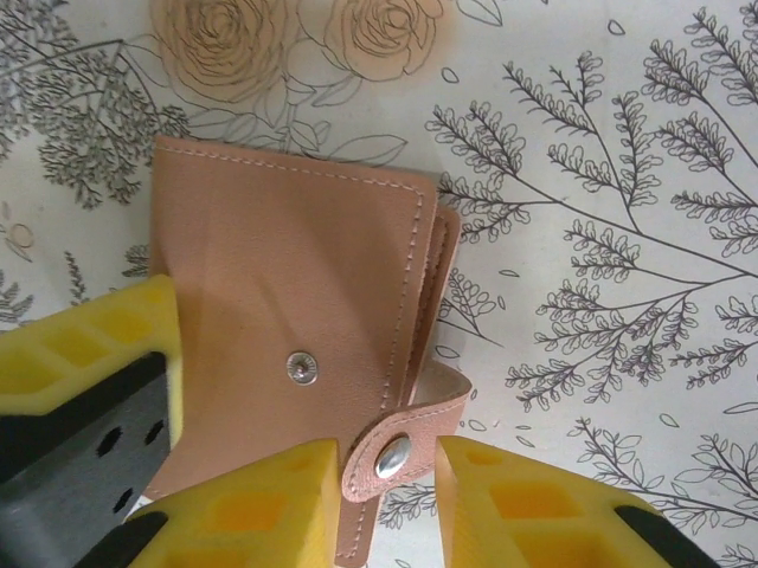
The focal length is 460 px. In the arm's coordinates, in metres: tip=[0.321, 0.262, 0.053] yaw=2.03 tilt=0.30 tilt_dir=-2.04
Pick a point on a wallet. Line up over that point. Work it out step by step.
Wallet: at (306, 265)
Spot straight below the gripper: (388, 458)
Offset right in the picture: about -0.024 m
Offset up in the picture: about 0.035 m
Picture right, in the arm's axes = (cos(yaw), sin(yaw)) = (cos(2.03), sin(2.03)) = (-0.443, 0.896)
Picture up, in the arm's axes = (-sin(yaw), cos(yaw)) = (-0.896, -0.443)
Move = offset right * picture right + offset up * picture up = -0.024 * (-0.443, 0.896) + 0.035 * (-0.896, -0.443) = (-0.021, -0.037) m
Goal = tip + move = (0.321, 0.262) + (-0.021, -0.037) = (0.300, 0.225) m
Length of the move = sqrt((-0.021)^2 + (-0.037)^2) = 0.043 m
Lined up already (within 0.02 m)? 0.043 >= 0.02, so no
